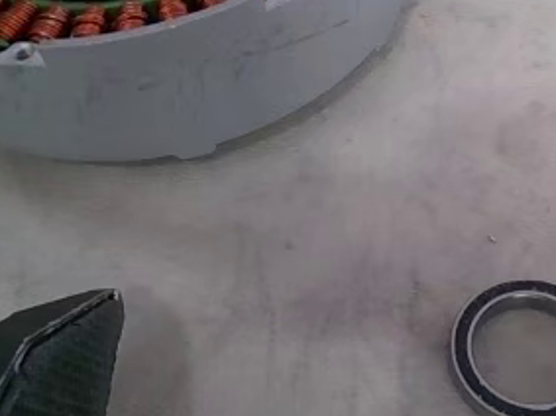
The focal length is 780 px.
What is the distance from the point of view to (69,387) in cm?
8.1

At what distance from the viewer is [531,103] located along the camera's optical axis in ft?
0.40

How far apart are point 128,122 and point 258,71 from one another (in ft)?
0.07

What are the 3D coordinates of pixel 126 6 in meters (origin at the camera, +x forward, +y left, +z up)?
(0.115, 0.022, 0.029)

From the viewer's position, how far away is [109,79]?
4.25 inches

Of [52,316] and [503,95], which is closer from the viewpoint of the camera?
[52,316]

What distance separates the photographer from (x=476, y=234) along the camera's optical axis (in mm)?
111

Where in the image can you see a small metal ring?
(533, 356)

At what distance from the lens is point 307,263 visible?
11.1 centimetres

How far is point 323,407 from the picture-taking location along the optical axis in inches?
3.92

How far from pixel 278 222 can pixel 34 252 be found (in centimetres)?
3.7

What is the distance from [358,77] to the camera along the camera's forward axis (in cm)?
12.9

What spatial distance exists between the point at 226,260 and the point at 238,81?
0.085 ft

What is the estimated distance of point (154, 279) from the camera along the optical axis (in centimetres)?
11.3

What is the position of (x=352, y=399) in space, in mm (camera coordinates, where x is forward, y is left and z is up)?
(99, -10, -25)
